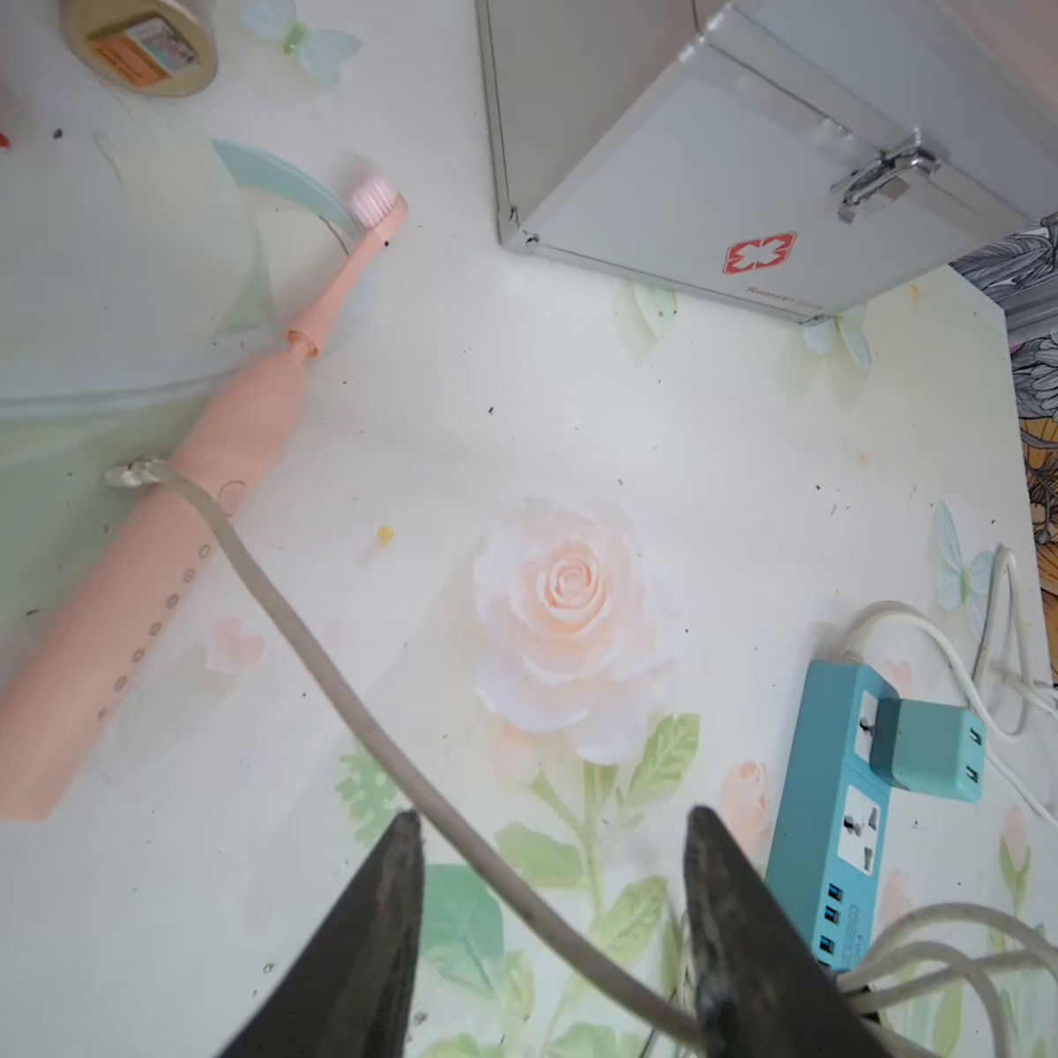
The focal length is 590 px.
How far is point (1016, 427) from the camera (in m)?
0.619
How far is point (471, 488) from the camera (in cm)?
25.1
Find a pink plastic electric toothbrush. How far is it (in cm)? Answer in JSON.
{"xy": [11, 773], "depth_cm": 14.6}
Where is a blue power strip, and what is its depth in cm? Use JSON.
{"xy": [834, 809], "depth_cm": 30.8}
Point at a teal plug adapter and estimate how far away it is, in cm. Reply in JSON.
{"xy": [927, 740], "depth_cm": 31.3}
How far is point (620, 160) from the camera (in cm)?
22.5
